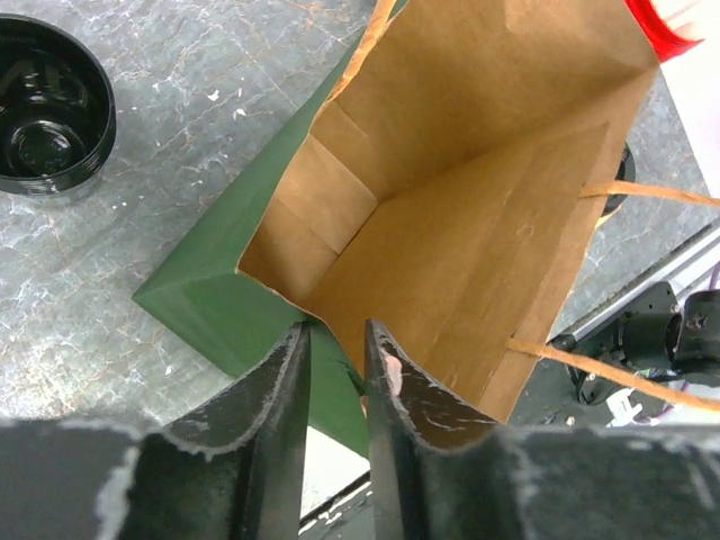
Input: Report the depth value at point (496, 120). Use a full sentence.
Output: From the viewpoint of this photo, point (496, 120) is 29.4 cm away.
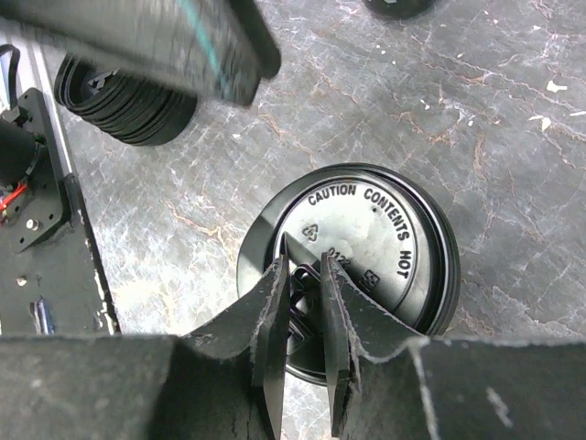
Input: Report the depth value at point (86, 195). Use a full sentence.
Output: From the viewpoint of this photo, point (86, 195) is 38.5 cm away.
